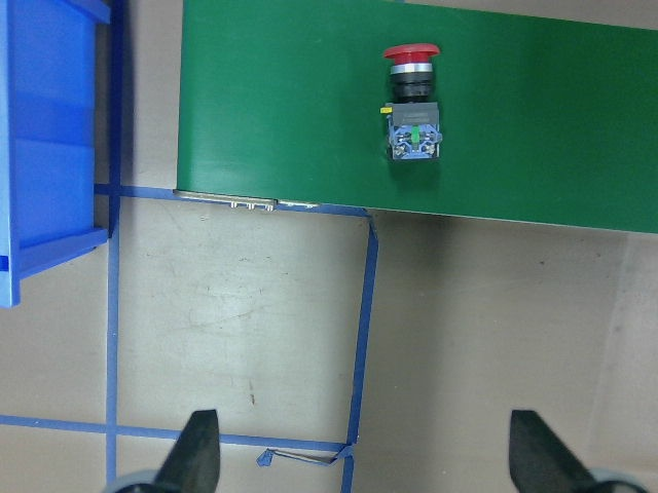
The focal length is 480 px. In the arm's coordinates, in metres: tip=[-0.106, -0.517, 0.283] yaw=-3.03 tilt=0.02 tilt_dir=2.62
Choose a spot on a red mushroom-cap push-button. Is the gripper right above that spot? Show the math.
Red mushroom-cap push-button: pixel (411, 102)
Going straight down, the gripper lands at: (343, 271)
Gap right in the picture ≈ 0.051 m
Gap up in the picture ≈ 0.139 m
Picture right, in the arm's axes = (cos(yaw), sin(yaw)) = (cos(-3.03), sin(-3.03)) = (-0.994, -0.111)
Picture up, in the arm's axes = (-sin(yaw), cos(yaw)) = (0.111, -0.994)
Move = gap right * picture right + gap up * picture up = 0.051 * (-0.994, -0.111) + 0.139 * (0.111, -0.994) = (-0.035, -0.144) m
New position = tip + move = (-0.106, -0.517) + (-0.035, -0.144) = (-0.141, -0.661) m
Distance to move = sqrt((-0.035)^2 + (-0.144)^2) = 0.148 m
Lined up (within 0.02 m)? 0.148 >= 0.02, so no
